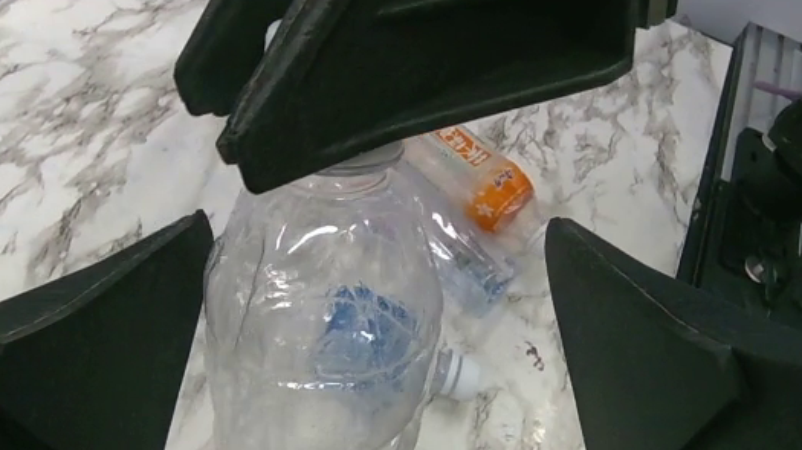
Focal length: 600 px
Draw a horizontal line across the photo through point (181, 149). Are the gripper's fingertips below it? Yes.
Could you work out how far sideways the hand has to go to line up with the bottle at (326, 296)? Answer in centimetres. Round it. Left by 1 centimetre.
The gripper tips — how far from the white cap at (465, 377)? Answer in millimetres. Approx. 306 millimetres.
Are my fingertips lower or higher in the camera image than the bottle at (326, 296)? In the camera image, the fingertips appear higher than the bottle at (326, 296).
